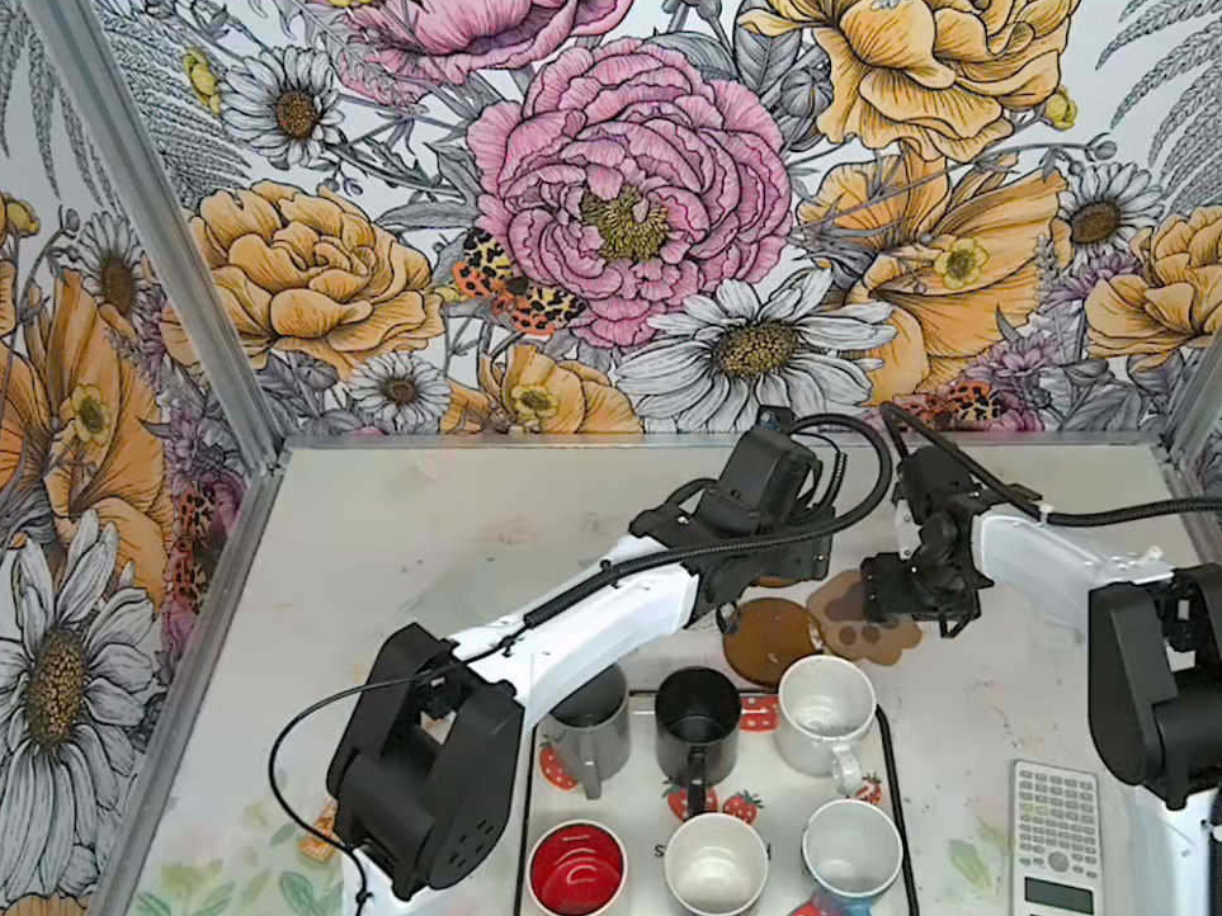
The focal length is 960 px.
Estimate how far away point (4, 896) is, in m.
0.80
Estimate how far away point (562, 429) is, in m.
1.28
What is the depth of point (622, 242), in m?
1.08
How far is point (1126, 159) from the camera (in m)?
1.00
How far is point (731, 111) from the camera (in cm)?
96.5
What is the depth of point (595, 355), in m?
1.19
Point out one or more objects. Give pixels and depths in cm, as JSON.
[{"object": "white mug purple handle", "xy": [715, 865], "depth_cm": 87.8}, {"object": "white mug blue handle", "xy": [850, 848], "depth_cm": 86.5}, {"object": "red inside white mug", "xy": [576, 870], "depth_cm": 86.0}, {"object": "white strawberry tray", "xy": [768, 857], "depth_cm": 80.3}, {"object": "white calculator", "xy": [1058, 874], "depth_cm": 86.8}]
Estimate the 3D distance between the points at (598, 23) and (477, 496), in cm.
60.5
